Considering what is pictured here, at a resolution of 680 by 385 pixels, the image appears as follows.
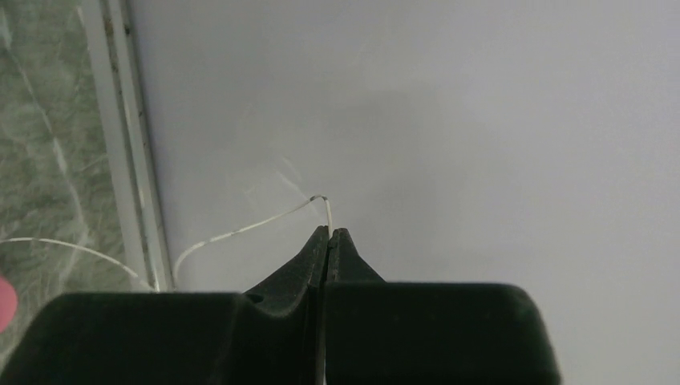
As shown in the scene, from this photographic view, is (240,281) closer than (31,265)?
No

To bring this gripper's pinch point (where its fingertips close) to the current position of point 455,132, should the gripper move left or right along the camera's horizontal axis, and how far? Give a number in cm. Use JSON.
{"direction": "right", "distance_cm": 11.8}

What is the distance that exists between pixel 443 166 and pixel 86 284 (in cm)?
37.3

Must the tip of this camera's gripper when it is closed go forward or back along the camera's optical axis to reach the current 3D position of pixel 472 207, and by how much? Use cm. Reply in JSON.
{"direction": "forward", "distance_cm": 22.2}

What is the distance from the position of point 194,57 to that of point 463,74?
0.27 meters

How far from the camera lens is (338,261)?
101 mm

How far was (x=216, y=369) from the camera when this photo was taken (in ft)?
0.10

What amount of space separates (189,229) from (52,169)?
14.1cm

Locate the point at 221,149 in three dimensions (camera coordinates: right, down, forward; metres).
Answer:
(-0.133, -0.044, 0.370)

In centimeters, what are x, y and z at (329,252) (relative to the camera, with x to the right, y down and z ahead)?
(-0.5, 1.9, 11.1)

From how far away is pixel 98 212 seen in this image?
1.120ft

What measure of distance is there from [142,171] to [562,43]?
44.4 centimetres

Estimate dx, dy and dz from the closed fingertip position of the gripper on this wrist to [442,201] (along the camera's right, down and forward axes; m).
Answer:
(0.108, -0.007, 0.224)

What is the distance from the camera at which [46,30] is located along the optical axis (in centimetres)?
31.3

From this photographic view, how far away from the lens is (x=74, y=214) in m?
0.33

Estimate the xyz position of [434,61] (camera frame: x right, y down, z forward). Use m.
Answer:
(0.086, -0.126, 0.338)

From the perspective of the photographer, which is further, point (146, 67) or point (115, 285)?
point (146, 67)

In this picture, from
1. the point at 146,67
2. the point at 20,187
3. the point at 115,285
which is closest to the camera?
the point at 20,187

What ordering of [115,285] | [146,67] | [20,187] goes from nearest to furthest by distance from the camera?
[20,187], [115,285], [146,67]

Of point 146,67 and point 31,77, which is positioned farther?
point 146,67

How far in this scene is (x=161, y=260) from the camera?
0.40 meters

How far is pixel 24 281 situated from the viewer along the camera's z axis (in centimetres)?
29.8

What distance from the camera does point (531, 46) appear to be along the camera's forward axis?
326 mm

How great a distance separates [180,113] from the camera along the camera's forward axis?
0.38 meters

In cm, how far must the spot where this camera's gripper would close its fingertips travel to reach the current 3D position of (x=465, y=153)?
25.4

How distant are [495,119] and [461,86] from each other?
0.05 meters

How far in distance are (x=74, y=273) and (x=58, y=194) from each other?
0.248 feet
